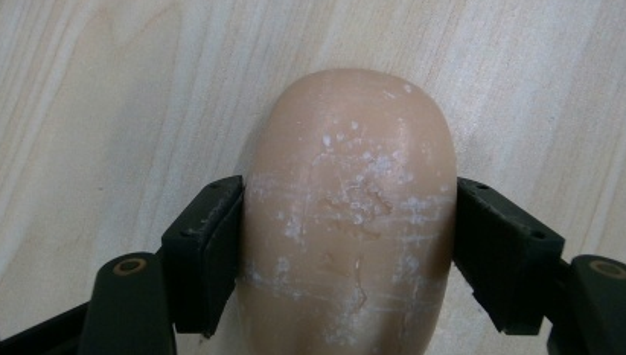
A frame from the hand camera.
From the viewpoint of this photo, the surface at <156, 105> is 107 mm away.
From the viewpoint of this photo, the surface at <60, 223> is 108 mm away.
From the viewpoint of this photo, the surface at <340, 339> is 73 mm away.
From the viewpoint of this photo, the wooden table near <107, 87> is 107 mm away.
